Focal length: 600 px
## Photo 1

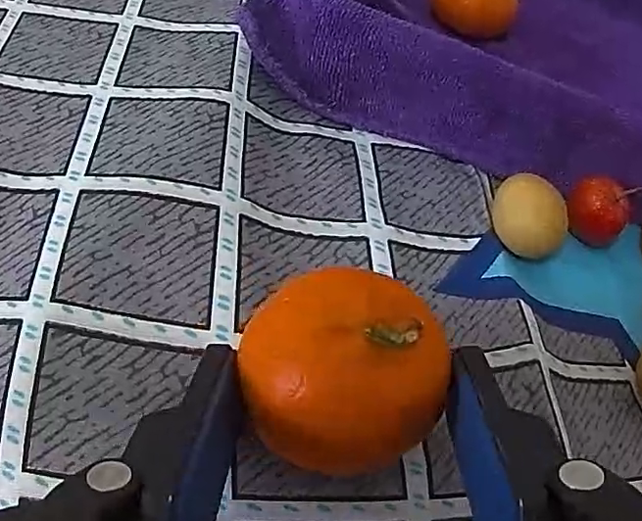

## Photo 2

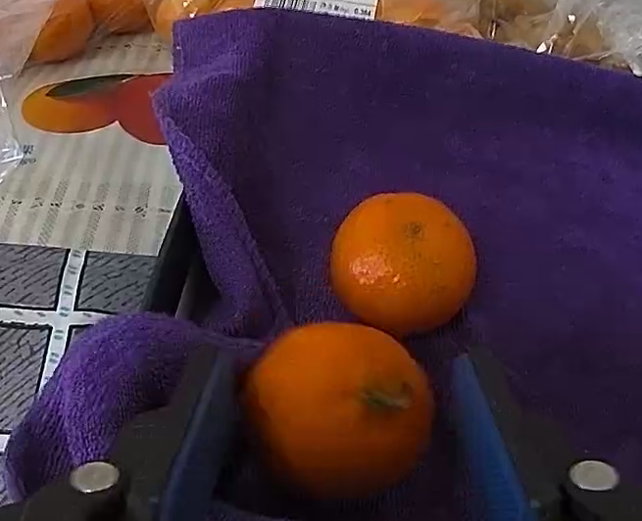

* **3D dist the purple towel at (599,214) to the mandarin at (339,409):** 157 mm
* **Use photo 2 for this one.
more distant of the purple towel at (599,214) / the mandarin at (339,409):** the purple towel
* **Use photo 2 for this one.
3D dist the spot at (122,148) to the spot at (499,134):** 153 mm
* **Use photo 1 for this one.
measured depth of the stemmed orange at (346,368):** 97 mm
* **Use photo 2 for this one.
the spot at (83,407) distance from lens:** 109 mm
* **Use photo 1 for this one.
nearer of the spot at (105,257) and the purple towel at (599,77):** the spot at (105,257)
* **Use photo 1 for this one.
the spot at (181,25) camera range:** 198 mm
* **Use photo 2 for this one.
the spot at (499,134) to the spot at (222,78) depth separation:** 48 mm
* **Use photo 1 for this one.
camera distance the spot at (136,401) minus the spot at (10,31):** -55 mm
